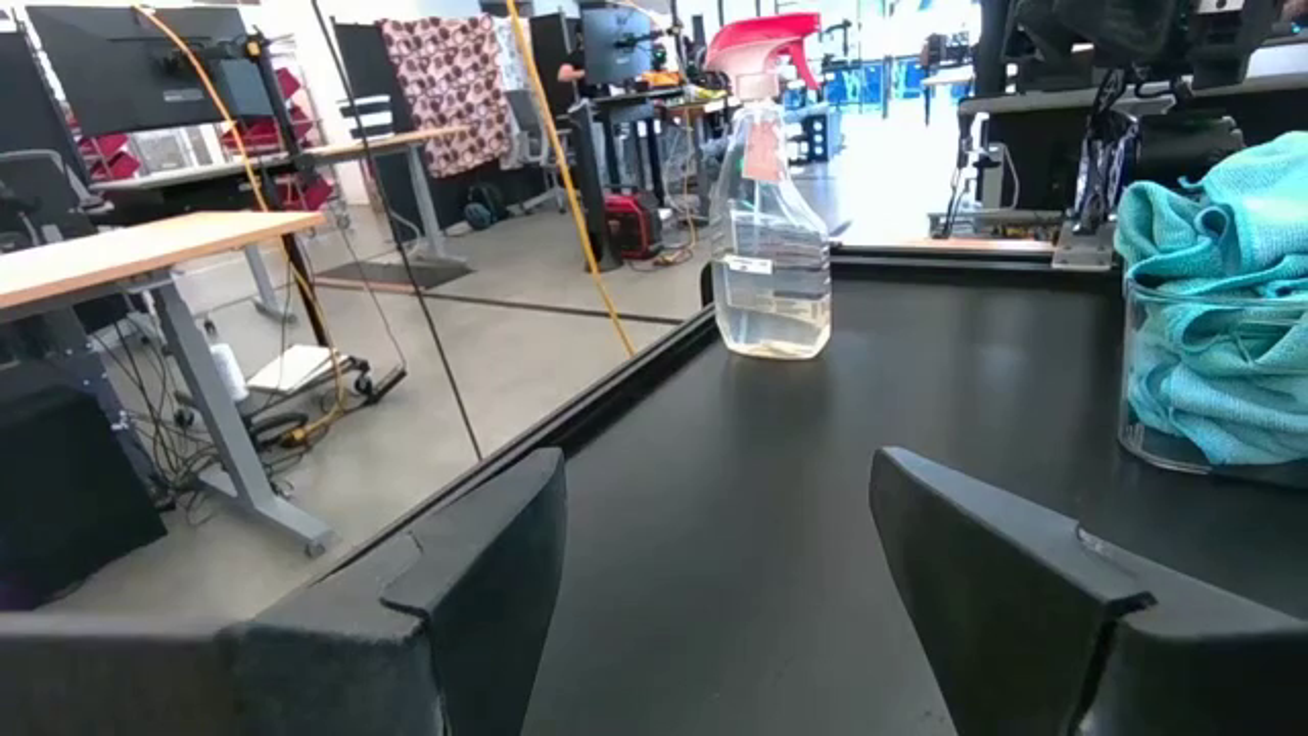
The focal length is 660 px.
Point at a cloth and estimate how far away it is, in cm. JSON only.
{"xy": [1210, 244], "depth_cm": 35.5}
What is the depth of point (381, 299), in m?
3.991
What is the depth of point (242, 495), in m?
1.971
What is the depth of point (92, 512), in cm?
186.3
